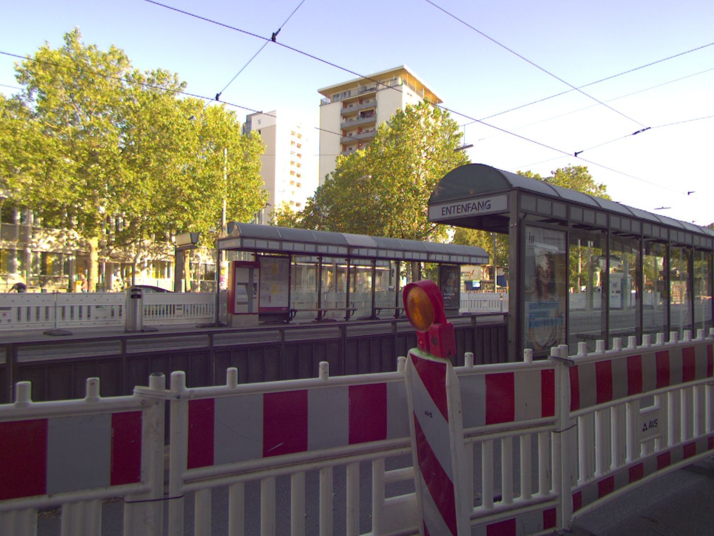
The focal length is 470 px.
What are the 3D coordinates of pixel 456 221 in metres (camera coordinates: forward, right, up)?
(8.48, 1.74, 0.79)

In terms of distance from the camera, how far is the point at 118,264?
151ft

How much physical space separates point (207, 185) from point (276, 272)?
19.1 m

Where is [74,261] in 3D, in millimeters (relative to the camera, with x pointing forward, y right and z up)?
(44288, -27420, 640)

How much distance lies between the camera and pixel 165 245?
48329 mm

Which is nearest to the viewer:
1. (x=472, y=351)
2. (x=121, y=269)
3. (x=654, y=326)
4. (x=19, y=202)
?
(x=654, y=326)

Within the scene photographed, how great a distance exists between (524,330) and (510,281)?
75cm

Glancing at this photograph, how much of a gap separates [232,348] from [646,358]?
8419 mm

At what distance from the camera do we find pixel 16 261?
116ft

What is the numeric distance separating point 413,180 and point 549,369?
122 ft

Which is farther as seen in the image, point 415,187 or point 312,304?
point 415,187

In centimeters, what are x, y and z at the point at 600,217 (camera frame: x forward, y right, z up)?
(840, 413, 82)

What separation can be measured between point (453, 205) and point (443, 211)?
0.18 metres

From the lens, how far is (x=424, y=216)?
7.93m

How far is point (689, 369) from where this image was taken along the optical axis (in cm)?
388

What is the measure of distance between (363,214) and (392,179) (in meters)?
7.71

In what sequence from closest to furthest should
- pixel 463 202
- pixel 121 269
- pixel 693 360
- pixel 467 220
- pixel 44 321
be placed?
1. pixel 693 360
2. pixel 463 202
3. pixel 467 220
4. pixel 44 321
5. pixel 121 269

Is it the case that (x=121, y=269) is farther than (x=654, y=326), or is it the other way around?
(x=121, y=269)

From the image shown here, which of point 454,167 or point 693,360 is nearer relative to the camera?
point 693,360

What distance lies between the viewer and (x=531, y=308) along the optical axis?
23.0ft

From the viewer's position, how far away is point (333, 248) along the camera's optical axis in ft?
51.0

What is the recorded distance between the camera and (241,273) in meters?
14.4

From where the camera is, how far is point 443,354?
19.2 feet
